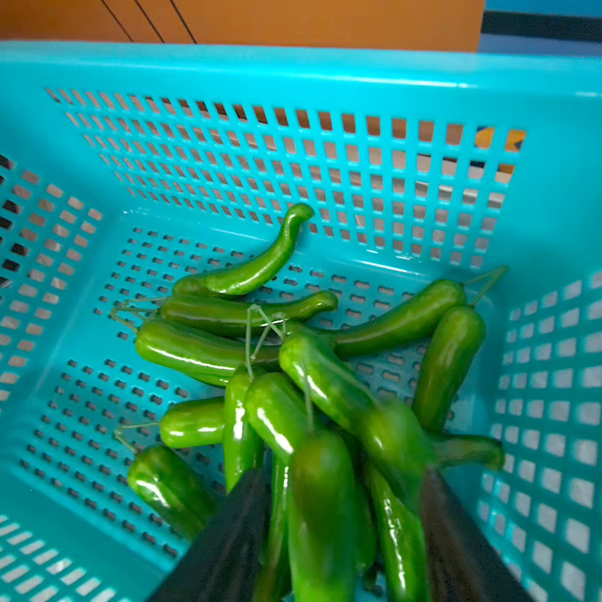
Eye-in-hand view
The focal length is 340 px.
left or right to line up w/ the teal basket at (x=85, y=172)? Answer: Left
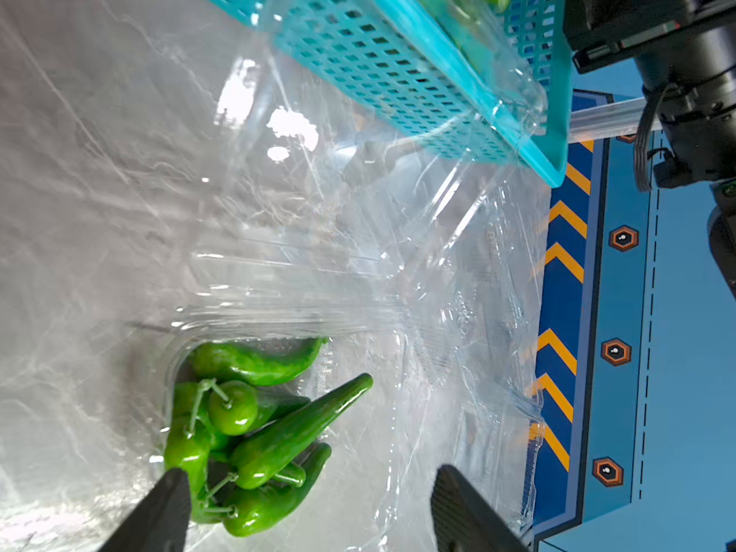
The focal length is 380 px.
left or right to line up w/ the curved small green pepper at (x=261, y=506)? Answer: Left
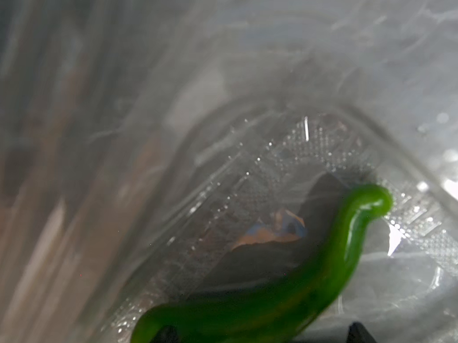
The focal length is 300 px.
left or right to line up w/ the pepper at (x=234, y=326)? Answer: Left
